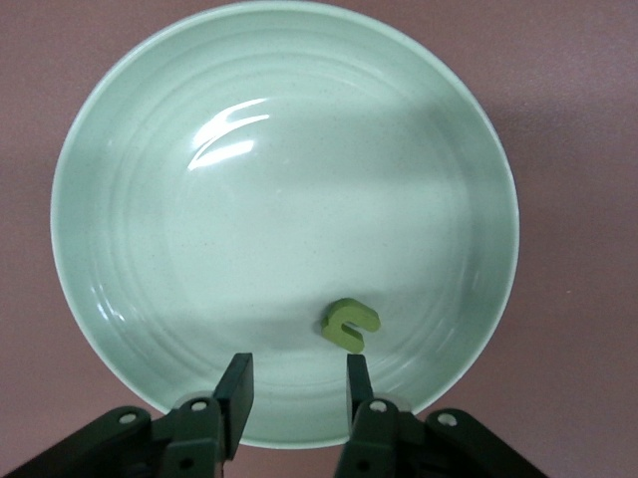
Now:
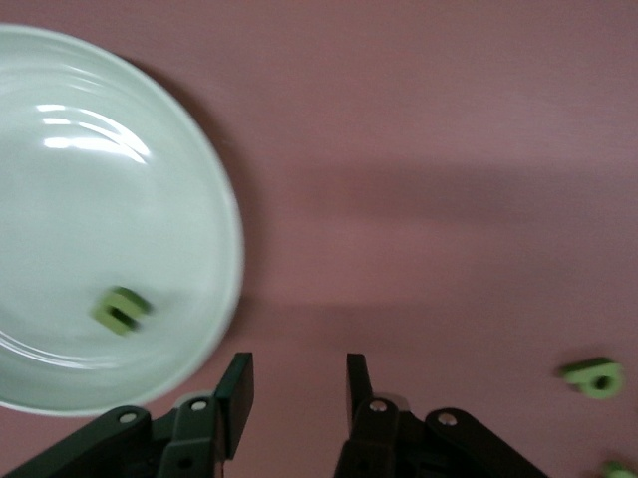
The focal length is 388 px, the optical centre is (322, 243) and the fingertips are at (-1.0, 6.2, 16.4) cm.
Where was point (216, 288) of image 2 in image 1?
[469, 290]
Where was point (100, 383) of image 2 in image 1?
[331, 407]
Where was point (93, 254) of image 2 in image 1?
[313, 265]
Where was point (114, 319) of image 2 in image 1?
[343, 335]
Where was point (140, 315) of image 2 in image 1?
[371, 327]
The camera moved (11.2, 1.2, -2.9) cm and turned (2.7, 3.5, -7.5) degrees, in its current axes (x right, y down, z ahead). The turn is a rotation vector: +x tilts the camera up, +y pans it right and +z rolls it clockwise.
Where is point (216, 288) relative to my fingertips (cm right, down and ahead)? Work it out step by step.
In image 1: (469, 290)
Lens distortion: small
With the camera's turn undone = (469, 290) rotated by (-2.7, -3.5, 7.5) degrees = (435, 325)
Shift in x = 435 - 216 = 219 px
Pixels from centre = 435 - 322 = 113 px
Depth = (focal length * move right - pixels from centre * move ahead) / shift = (388 * 11.2 - 113 * (-2.9)) / 219 = (4345.6 - (-327.7)) / 219 = 4673.3 / 219 = 21.3 cm
Right of the camera = (x - centre x) * depth / focal length = (216 - 322) * 21.3 / 388 = -5.8 cm
Down from the camera = (y - centre y) * depth / focal length = (288 - 243) * 21.3 / 388 = 2.5 cm
Offset = (right, down, depth) - fingertips = (-5.8, 2.5, 21.3) - (-1.0, 6.2, 16.4) = (-4.8, -3.7, 4.9) cm
Is that point where the fingertips would close? no
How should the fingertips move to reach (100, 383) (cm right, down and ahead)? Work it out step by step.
In image 1: (331, 407)
Lens distortion: small
With the camera's turn undone = (331, 407) rotated by (-2.7, -3.5, 7.5) degrees = (284, 428)
Shift in x = 284 - 100 = 184 px
Pixels from centre = 284 - 322 = -38 px
Depth = (focal length * move right - pixels from centre * move ahead) / shift = (388 * 11.2 - (-38) * (-2.9)) / 184 = (4345.6 - 110.2) / 184 = 4235.4 / 184 = 23.0 cm
Right of the camera ~ -13.3 cm
Down from the camera ~ 8.5 cm
Offset = (right, down, depth) - fingertips = (-13.3, 8.5, 23.0) - (-1.0, 6.2, 16.4) = (-12.3, 2.3, 6.6) cm
Is that point where the fingertips would close? no
